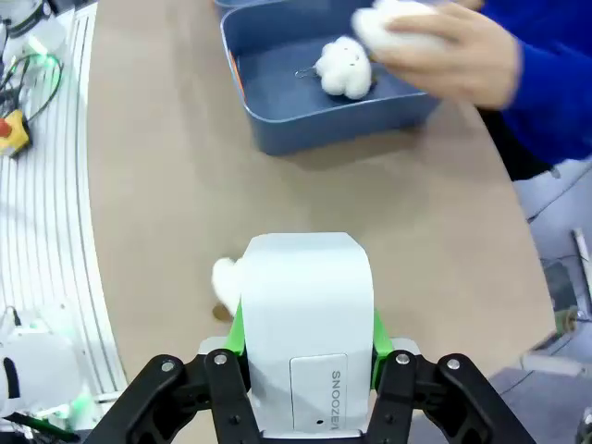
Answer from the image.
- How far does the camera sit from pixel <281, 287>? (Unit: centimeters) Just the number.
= 10.7
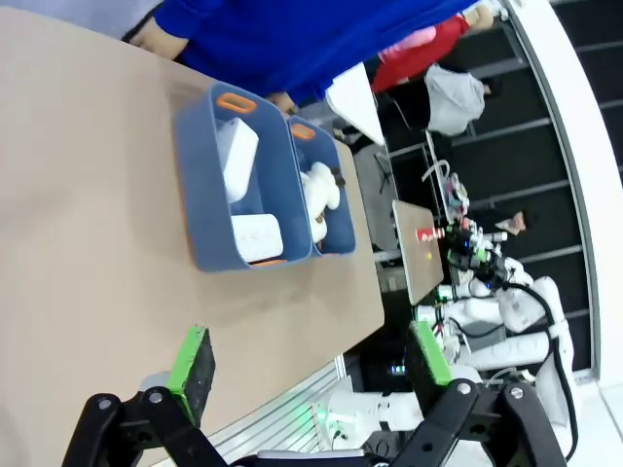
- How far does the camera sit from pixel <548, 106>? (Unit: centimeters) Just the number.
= 363.2
